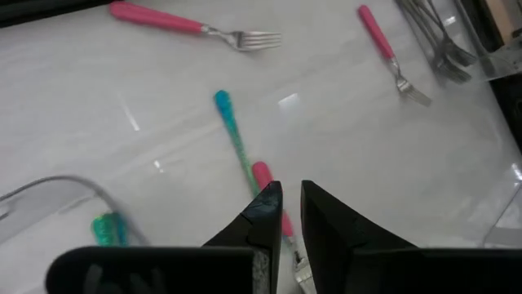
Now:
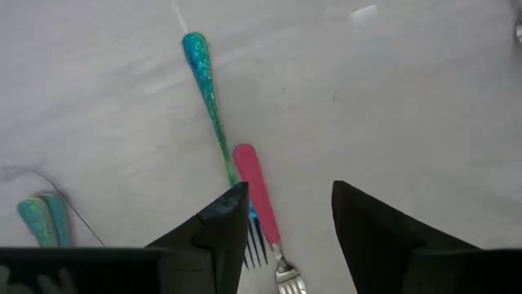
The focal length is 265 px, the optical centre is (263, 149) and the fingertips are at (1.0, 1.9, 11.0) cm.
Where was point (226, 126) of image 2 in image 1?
[247, 150]
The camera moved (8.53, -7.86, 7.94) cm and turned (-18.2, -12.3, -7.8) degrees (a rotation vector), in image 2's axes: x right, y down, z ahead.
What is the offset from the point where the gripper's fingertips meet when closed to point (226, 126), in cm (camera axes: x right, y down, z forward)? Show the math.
Same point in image 1: (247, 150)
Lens distortion: small
Corrected for the turn = (247, 150) rotated by (18.2, 12.3, 7.8) degrees = (311, 64)
Disparity in x = 311 − 226 = 85 px
Pixels from centre = 311 − 263 = 48 px
Depth = (focal length × move right − pixels from centre × move ahead) ÷ disparity = (265 × 8.53 − 48 × 7.94) ÷ 85 = (2260.45 − 381.12) ÷ 85 = 1879.33 ÷ 85 = 22.1 cm
Right of the camera = (x − centre x) × depth ÷ focal length = (226 − 263) × 22.1 ÷ 265 = -3.1 cm
Down from the camera = (y − centre y) × depth ÷ focal length = (126 − 149) × 22.1 ÷ 265 = -1.9 cm
Offset = (right, down, depth) − fingertips = (-3.1, -1.9, 22.1) − (1.0, 1.9, 11.0) = (-4.1, -3.8, 11.1) cm
Between the fingers? no
